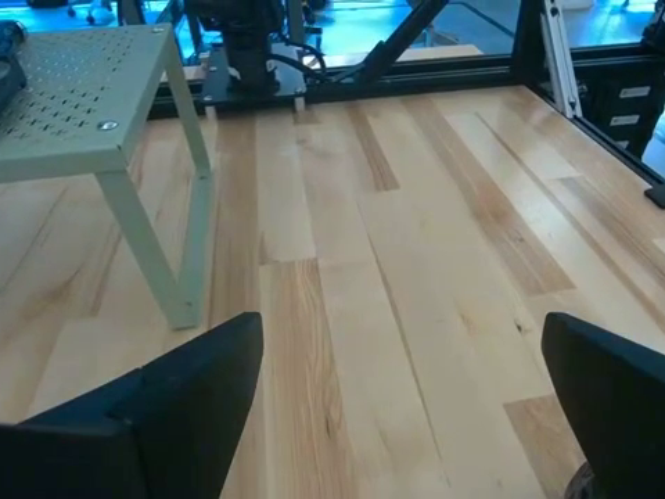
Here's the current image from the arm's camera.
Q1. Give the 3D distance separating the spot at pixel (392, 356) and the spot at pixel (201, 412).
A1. About 20.8 centimeters.

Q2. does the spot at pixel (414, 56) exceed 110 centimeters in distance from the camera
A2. No.

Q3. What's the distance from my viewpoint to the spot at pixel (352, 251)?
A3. About 35.0 centimeters.

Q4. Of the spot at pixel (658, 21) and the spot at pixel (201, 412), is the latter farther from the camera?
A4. No.

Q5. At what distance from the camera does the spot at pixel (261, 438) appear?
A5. About 24.0 centimeters.

